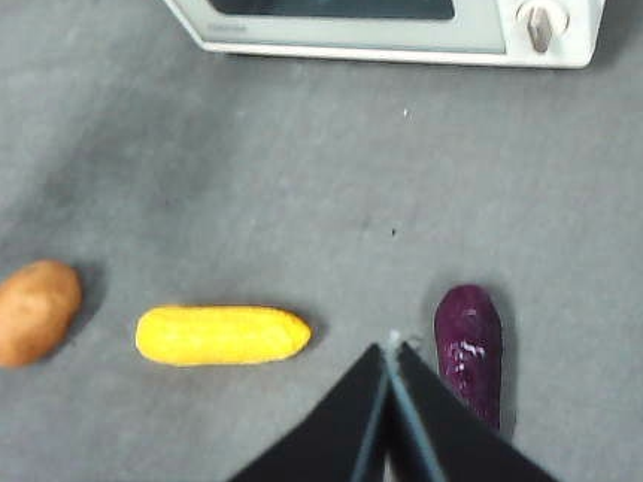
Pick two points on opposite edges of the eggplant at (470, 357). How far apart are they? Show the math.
Physical size: about 4.1 cm
Endpoints: (437, 357), (502, 357)
Apparent size = 502 - 437 = 65 px
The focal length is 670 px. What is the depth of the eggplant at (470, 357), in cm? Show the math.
Depth = focal length * physical size / apparent size = 670 * 4.1 / 65 = 42.3 cm
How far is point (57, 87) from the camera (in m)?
0.709
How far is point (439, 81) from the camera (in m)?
0.579
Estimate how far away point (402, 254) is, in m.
0.511
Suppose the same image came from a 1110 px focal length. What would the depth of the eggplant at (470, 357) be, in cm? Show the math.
Depth = focal length * physical size / apparent size = 1110 * 4.1 / 65 = 70.0 cm
